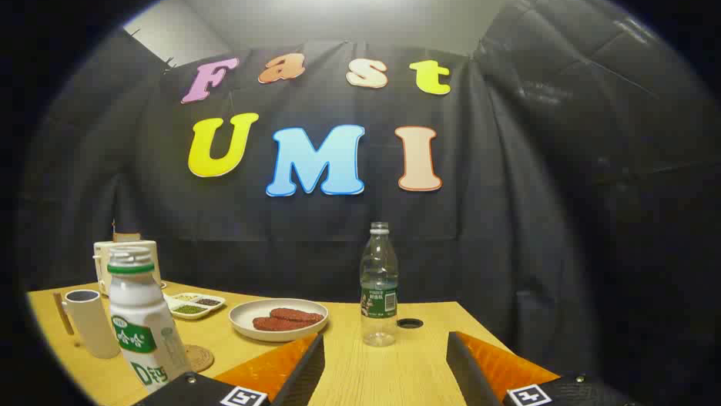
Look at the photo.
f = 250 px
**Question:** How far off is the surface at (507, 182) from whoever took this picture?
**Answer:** The surface at (507, 182) sits about 0.794 meters away.

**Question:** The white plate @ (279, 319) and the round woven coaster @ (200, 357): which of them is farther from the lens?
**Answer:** The white plate, it's more distant.

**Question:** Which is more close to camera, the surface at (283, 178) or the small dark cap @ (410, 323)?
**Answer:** The small dark cap @ (410, 323) is nearer the lens.

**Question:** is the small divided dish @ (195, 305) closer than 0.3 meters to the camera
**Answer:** no

